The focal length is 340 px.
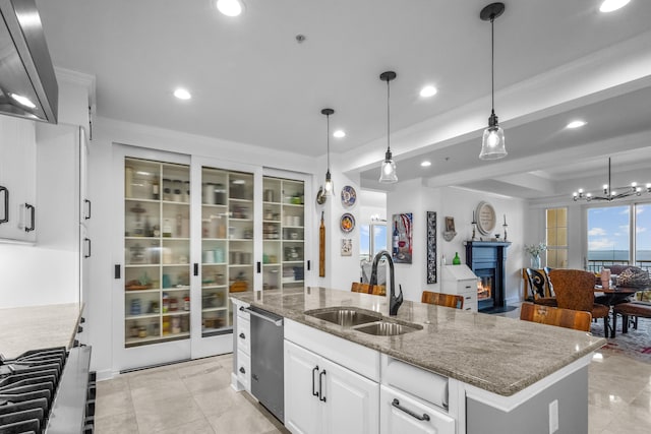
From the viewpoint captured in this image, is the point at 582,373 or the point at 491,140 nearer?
the point at 582,373

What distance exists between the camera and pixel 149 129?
377cm

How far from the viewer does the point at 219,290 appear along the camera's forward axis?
4.33 m

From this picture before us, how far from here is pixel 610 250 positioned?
7.29 m

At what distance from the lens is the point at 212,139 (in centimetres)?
418

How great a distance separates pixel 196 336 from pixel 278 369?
1.98m

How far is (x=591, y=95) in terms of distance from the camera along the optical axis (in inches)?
91.0

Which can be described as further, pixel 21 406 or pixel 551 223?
pixel 551 223

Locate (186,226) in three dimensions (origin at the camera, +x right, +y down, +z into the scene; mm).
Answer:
(-1682, 111, 4125)

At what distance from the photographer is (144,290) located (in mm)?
3818

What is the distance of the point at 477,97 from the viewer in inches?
117

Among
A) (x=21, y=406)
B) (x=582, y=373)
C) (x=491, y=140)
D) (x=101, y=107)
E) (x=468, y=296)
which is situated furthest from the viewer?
(x=468, y=296)

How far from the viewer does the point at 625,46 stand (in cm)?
215

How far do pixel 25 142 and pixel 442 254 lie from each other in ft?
20.4

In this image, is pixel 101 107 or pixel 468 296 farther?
pixel 468 296

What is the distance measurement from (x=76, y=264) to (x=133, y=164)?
5.65 feet

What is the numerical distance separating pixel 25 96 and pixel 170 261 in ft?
10.5

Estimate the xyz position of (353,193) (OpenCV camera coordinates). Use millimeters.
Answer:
(415, -347, 5055)

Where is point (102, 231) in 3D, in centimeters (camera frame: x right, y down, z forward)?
(-228, 15, 348)

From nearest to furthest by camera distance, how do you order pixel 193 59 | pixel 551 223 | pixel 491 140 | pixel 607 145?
1. pixel 491 140
2. pixel 193 59
3. pixel 607 145
4. pixel 551 223

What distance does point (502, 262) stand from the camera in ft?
25.2

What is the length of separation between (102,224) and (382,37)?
10.5 feet

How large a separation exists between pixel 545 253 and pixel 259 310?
811 centimetres
